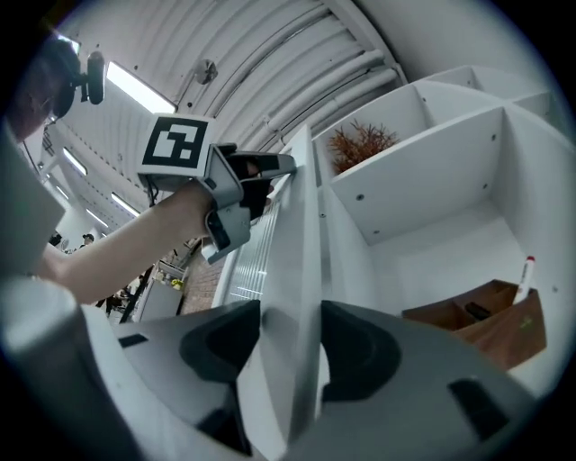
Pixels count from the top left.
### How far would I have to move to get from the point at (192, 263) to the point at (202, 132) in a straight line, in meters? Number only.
3.22

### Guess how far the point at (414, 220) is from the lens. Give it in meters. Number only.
0.25

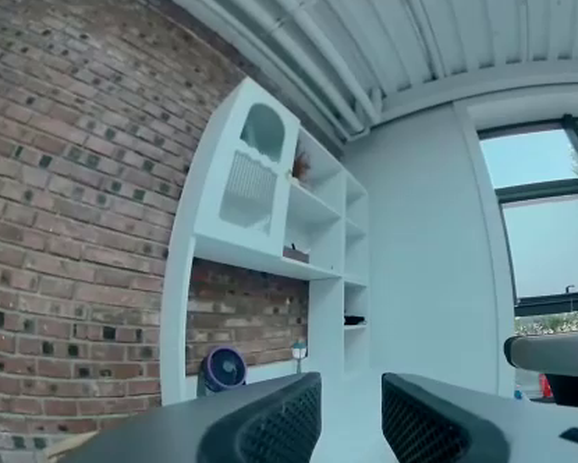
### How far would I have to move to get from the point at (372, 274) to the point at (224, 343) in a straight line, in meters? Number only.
0.96

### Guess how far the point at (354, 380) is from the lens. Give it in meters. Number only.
0.83

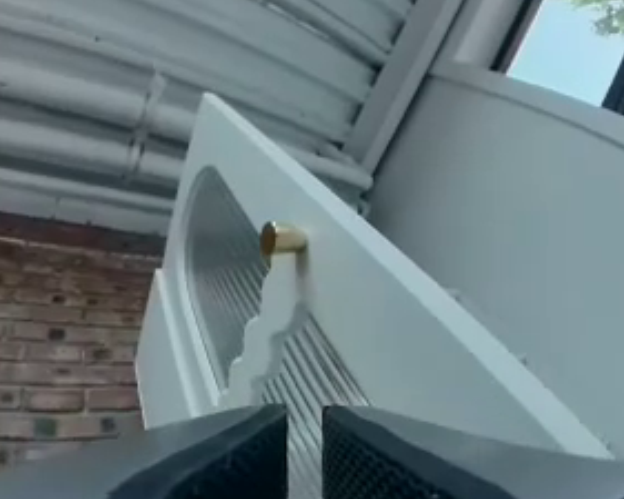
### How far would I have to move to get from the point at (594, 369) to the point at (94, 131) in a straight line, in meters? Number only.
1.76

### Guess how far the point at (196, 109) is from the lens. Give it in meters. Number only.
1.32

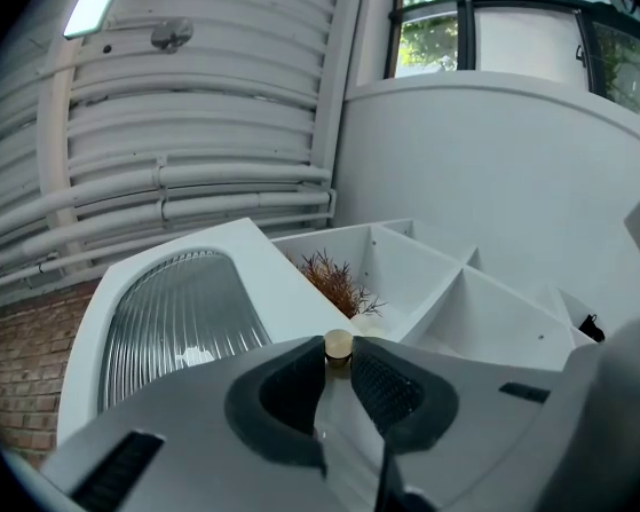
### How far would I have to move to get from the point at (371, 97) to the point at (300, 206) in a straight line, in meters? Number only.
0.90

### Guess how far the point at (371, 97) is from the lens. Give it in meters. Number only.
0.88

